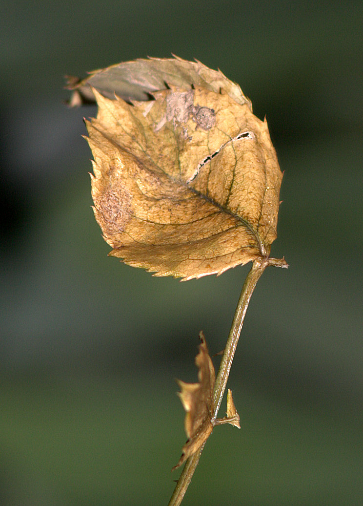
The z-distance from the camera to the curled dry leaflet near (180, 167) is seventy-nine millimetres.
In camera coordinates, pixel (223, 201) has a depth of seventy-seven millimetres.
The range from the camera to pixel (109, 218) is seventy-six millimetres.
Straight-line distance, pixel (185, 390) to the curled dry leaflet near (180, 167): thirty-one millimetres.
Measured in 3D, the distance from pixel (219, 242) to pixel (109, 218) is fourteen millimetres.
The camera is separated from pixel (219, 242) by seventy-four millimetres.
